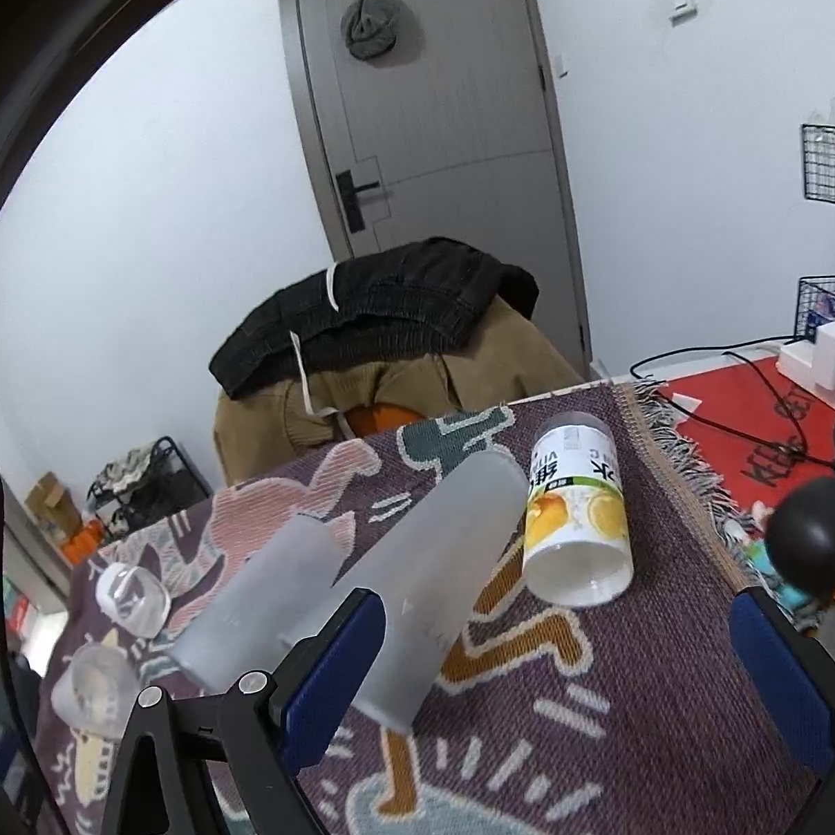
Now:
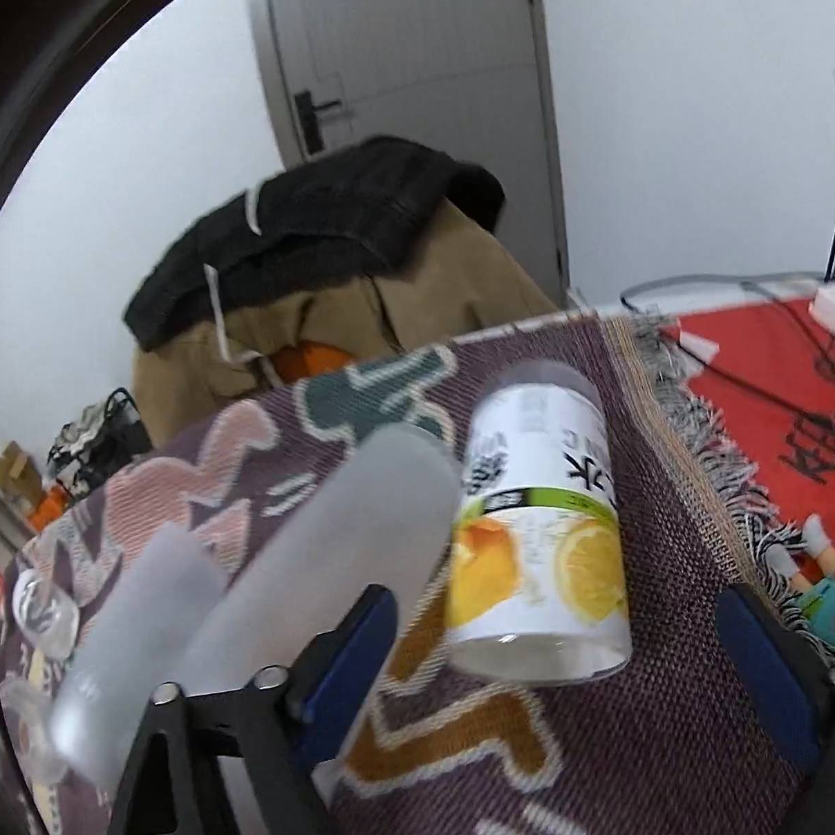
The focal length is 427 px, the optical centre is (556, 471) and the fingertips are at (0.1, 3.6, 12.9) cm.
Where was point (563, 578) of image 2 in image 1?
[592, 517]
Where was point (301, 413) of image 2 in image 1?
[400, 449]
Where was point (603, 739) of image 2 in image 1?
[619, 640]
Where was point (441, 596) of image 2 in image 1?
[514, 558]
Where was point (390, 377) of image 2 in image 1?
[468, 426]
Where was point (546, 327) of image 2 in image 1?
[575, 392]
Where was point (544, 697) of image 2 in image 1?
[581, 616]
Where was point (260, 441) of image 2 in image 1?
[365, 468]
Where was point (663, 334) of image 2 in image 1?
[658, 395]
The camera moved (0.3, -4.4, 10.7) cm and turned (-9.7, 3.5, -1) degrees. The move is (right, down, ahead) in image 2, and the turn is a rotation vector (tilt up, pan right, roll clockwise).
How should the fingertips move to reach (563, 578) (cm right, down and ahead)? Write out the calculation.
Match in image 1: (592, 517)
Lens distortion: small
Without the rotation = (592, 517) rotated by (9.7, -3.5, 1) degrees = (566, 445)
Parallax in y = 445 - 578 = -133 px
Pixels from centre = 445 - 471 = -26 px
Depth = (focal length * move down - pixels from centre * move ahead) / parallax = (427 * (-4.4) - (-26) * 10.7) / (-133) = (-1878.8 - (-278.2)) / (-133) = -1600.6 / (-133) = 12.0 cm
Right of the camera = (x - centre x) * depth / focal length = (563 - 556) * 12.0 / 427 = 0.2 cm
Down from the camera = (y - centre y) * depth / focal length = (578 - 471) * 12.0 / 427 = 3.0 cm
Offset = (right, down, depth) - fingertips = (0.2, 3.0, 12.0) - (0.1, 3.6, 12.9) = (0.1, -0.6, -0.9) cm
Would closing now pinch that exact spot? yes
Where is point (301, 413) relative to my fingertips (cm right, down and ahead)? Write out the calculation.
Match in image 1: (400, 449)
Lens distortion: too large to triangulate
Estimated depth ~ 23.2 cm
Right of the camera ~ -16.0 cm
Down from the camera ~ -3.7 cm
Offset = (right, down, depth) - fingertips = (-16.0, -3.7, 23.2) - (0.1, 3.6, 12.9) = (-16.1, -7.3, 10.3) cm
Would closing now pinch that exact spot? no
